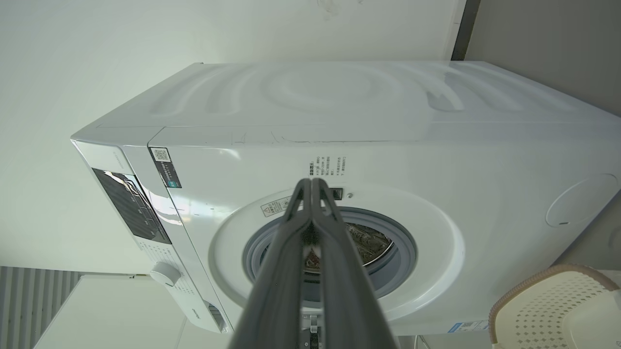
Q: Would you say point (206, 87) sits under 1000 mm away from the camera? (Y/N)
A: Y
Q: Between point (459, 23) and point (407, 323), how far is it? Reply in plain English.
A: I get 887 mm.
Q: Check whether point (85, 294) lies at a greater depth than point (154, 325). (Y/N)
A: Y
